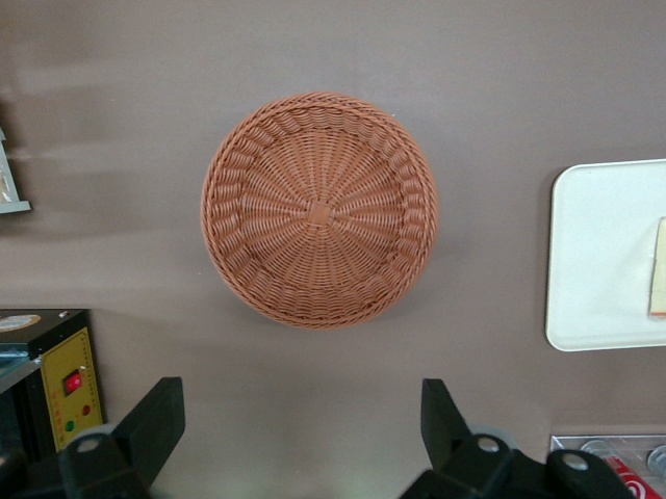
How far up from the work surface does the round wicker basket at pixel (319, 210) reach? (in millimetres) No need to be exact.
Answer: Roughly 60 millimetres
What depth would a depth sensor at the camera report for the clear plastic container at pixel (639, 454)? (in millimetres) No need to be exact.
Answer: Roughly 611 millimetres
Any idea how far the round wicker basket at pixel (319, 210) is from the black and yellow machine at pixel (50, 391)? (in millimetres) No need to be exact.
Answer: Roughly 413 millimetres
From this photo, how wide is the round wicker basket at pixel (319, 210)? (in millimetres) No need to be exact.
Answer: Roughly 290 millimetres
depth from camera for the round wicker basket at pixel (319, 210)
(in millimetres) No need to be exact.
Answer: Roughly 538 millimetres
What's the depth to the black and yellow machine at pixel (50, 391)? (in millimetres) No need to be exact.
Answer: Roughly 508 millimetres
